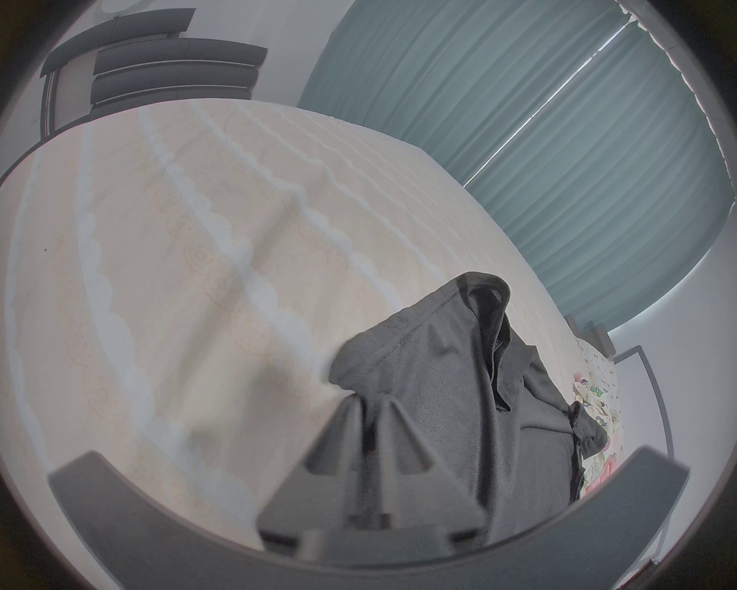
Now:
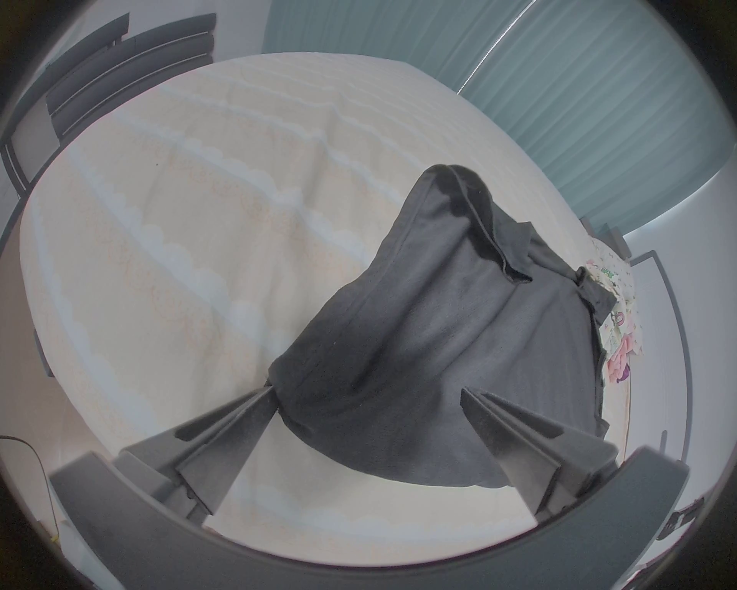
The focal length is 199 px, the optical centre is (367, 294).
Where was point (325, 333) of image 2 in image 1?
moved
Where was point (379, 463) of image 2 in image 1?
out of view
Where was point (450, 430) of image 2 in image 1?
out of view
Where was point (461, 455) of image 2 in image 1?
out of view
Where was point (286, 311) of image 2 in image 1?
moved
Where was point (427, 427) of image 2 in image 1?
out of view
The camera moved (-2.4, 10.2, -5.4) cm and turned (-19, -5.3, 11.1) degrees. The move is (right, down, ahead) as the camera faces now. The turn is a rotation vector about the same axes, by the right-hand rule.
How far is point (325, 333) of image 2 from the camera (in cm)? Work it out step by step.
Same point in image 1: it moved, so can't triangulate
Estimated depth ≈ 10.1 cm
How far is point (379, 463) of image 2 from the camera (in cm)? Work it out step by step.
Same point in image 1: out of view, so can't triangulate
Estimated depth ≈ 8.4 cm
